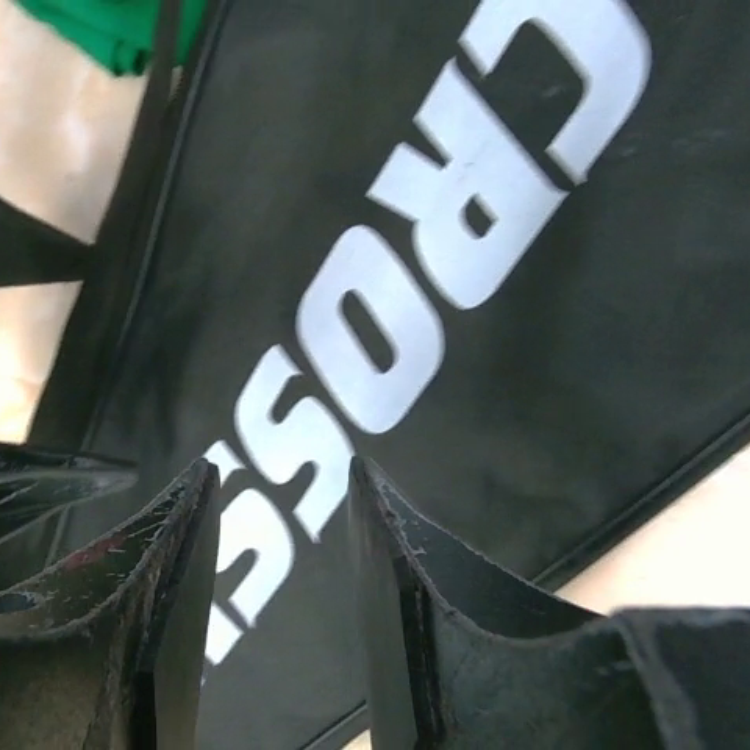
How much more must the gripper move forward for its fingers to be level with the black bag located at 538,227? (Unit: mm) Tell me briefly.
75 millimetres or so.

What's the left-right separation from the fingertips to the black bag located at 538,227? (Unit: mm) Answer in a sentence.
My estimate is 71 millimetres to the right.

